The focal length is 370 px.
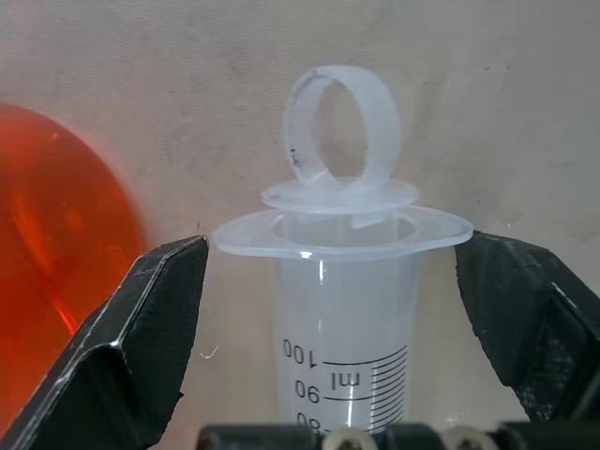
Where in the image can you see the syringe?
(346, 310)

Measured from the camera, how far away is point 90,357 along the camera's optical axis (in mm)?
58

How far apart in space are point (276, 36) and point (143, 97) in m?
0.05

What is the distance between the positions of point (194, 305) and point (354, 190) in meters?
0.05

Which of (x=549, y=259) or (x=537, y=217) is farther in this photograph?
(x=537, y=217)

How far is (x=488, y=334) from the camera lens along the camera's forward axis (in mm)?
83

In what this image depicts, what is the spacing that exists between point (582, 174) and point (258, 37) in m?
0.10

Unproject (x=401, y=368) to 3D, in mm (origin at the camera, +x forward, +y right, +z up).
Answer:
(98, 28, -38)

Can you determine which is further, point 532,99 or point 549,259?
point 532,99

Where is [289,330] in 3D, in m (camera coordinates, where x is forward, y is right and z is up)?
(0.097, -0.001, -0.028)

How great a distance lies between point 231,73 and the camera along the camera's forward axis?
11.6 cm

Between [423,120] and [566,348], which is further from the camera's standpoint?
[423,120]

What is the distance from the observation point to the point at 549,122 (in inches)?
4.08

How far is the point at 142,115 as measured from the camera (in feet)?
0.41

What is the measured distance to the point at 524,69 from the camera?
0.10 metres

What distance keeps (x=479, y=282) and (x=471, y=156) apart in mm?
40

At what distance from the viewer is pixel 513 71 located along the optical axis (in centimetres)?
10.2

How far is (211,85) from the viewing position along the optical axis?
0.12 metres
